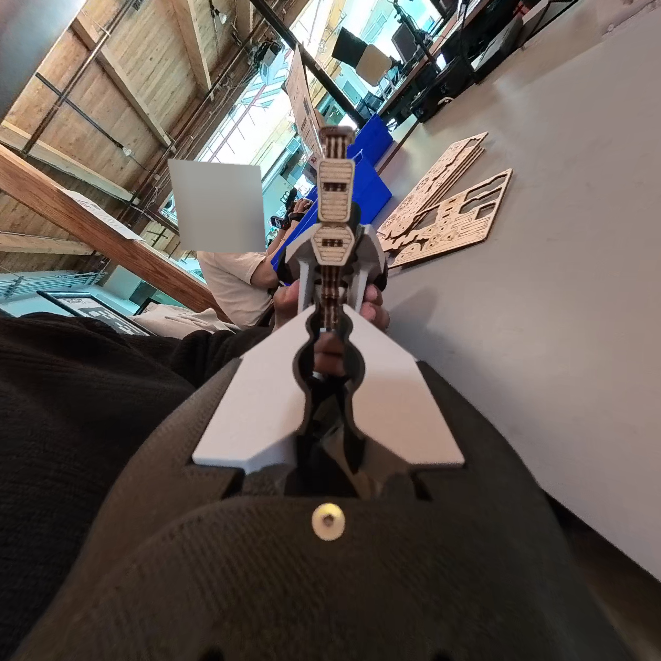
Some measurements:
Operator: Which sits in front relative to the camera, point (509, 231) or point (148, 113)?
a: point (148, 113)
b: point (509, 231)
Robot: b
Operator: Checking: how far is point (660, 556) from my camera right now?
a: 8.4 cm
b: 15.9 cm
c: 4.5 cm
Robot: a
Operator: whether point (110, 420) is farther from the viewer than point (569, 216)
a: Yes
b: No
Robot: a
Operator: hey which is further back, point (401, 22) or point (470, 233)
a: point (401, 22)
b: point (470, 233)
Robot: a
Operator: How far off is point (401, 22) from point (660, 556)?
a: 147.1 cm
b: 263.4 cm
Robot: b
